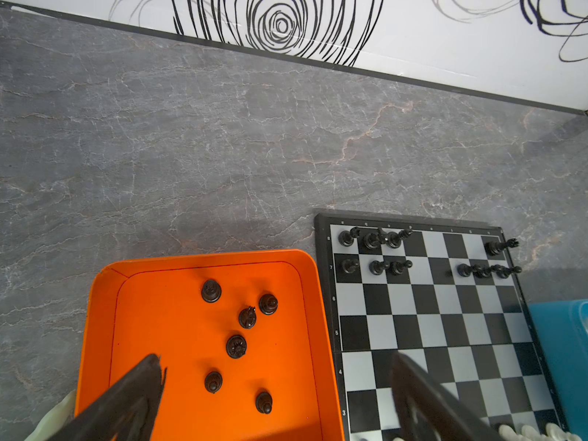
* **the orange tray located at [95, 305] depth value:** 18 cm.
* **more distant of the point at [414, 200] / the point at [553, 149]:** The point at [553, 149].
* **camera-to-point at [551, 350] distance:** 32 cm.
* **depth reading for the point at [262, 193]:** 31 cm.
* **distance the point at [262, 193] to the orange tray located at [95, 305]:** 19 cm.
* **real distance the point at [164, 240] to the point at [414, 200]:** 33 cm.
* **the point at [164, 240] distance to camera:** 25 cm.
* **estimated depth of the point at [547, 103]:** 59 cm.
